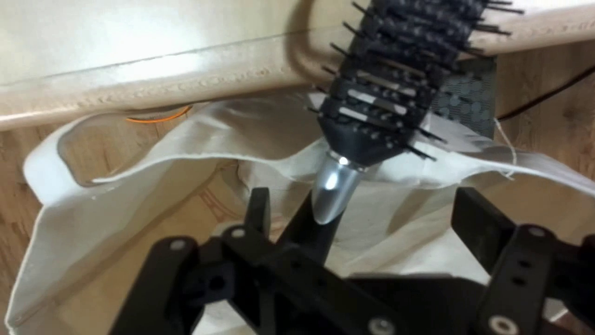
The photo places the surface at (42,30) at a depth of 17.9 cm.
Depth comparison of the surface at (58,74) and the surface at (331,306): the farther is the surface at (58,74).
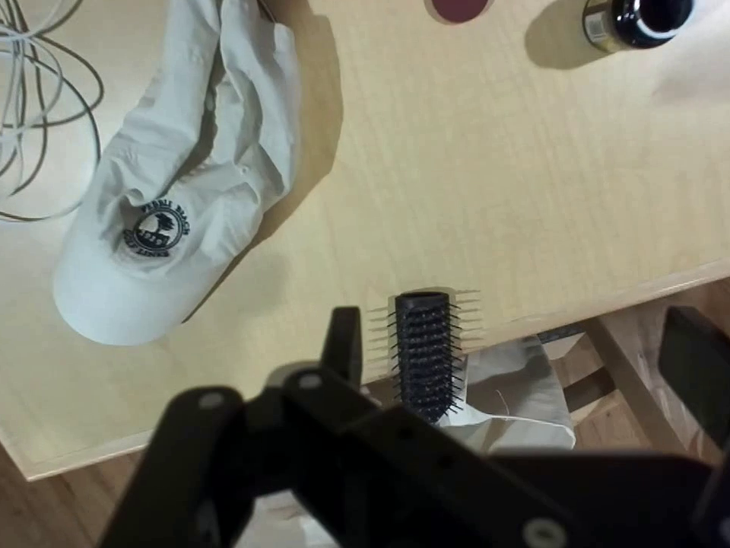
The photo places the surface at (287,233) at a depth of 46.2 cm.
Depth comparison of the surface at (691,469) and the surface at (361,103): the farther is the surface at (361,103).
